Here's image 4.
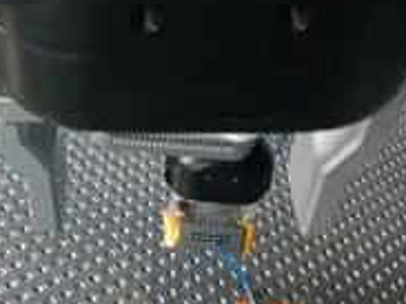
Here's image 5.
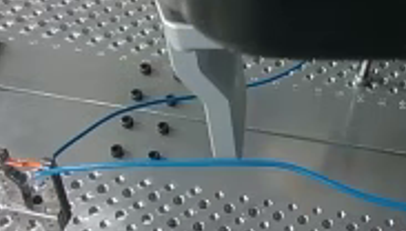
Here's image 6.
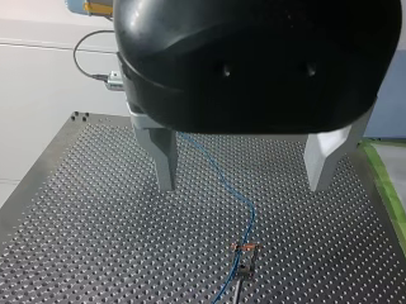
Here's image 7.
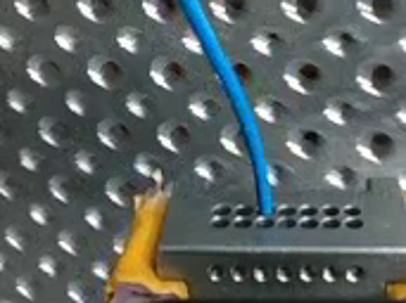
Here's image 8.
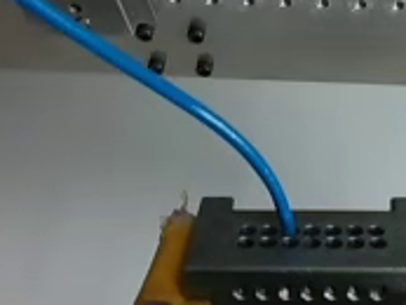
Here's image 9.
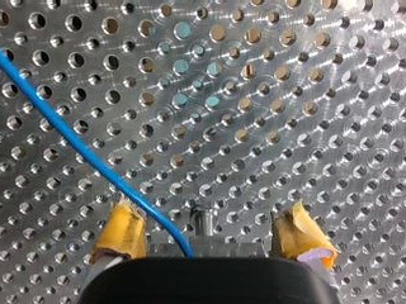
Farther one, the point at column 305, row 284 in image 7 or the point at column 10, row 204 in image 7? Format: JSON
{"value": "point at column 10, row 204 in image 7"}

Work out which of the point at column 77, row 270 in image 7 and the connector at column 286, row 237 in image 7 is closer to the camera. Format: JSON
{"value": "connector at column 286, row 237 in image 7"}

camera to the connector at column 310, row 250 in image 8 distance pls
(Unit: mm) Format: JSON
{"value_mm": 114}

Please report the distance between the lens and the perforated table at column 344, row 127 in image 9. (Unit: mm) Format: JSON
{"value_mm": 242}

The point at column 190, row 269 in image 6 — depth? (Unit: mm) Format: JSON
{"value_mm": 662}

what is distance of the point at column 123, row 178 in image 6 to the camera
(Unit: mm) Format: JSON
{"value_mm": 873}

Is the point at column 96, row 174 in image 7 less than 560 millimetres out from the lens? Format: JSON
{"value": true}

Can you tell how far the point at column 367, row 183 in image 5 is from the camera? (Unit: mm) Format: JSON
{"value_mm": 553}

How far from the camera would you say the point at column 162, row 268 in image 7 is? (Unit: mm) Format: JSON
{"value_mm": 117}

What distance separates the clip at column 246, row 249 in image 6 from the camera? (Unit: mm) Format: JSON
{"value_mm": 497}

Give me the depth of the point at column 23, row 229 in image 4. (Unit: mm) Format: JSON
{"value_mm": 524}

